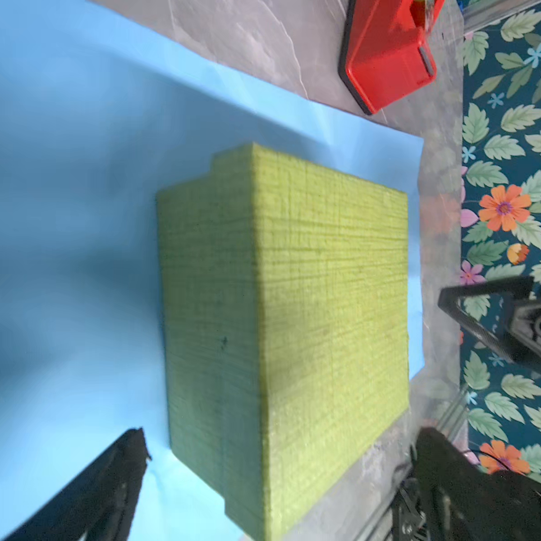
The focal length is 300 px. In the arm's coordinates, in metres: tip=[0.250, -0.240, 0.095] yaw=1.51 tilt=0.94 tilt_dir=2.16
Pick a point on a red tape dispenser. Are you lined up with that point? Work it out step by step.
Red tape dispenser: at (387, 59)
Spot straight below the gripper: (243, 430)
Gap right in the image ≈ 0.163 m
Gap up in the image ≈ 0.221 m
Image right, in the arm's axes = (cos(yaw), sin(yaw)) = (cos(1.51), sin(1.51)) = (0.061, 0.998)
Image up, in the arm's axes = (-sin(yaw), cos(yaw)) = (-0.998, 0.061)
Move = gap right × image right + gap up × image up = 0.163 × (0.061, 0.998) + 0.221 × (-0.998, 0.061) = (-0.211, 0.176) m
New position = tip + move = (0.250, -0.240) + (-0.211, 0.176) = (0.039, -0.064) m
Distance to move = √((-0.211)² + 0.176²) = 0.275 m
Lined up (within 0.02 m)? 0.275 ≥ 0.02, so no
